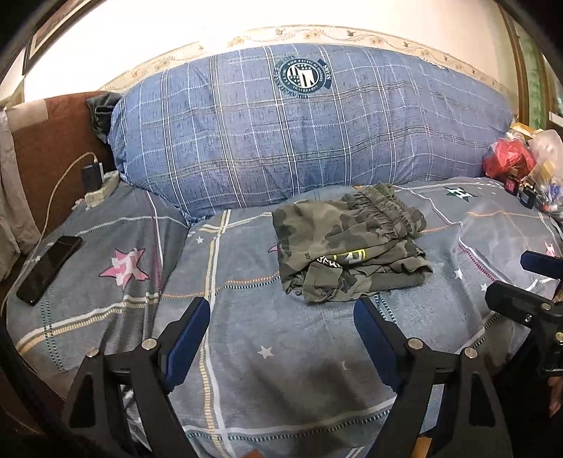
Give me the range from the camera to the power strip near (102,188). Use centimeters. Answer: 38.8 cm
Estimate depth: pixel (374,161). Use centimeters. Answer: 52.6 cm
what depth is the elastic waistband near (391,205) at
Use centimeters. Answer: 27.4 cm
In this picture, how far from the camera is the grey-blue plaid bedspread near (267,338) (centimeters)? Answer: 22.8 cm
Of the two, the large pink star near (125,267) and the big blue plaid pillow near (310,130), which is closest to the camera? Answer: The large pink star
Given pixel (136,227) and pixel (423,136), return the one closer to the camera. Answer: Pixel (136,227)
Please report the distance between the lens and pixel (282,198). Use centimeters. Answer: 54.9 cm
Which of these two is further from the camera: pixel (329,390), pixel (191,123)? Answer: Pixel (191,123)
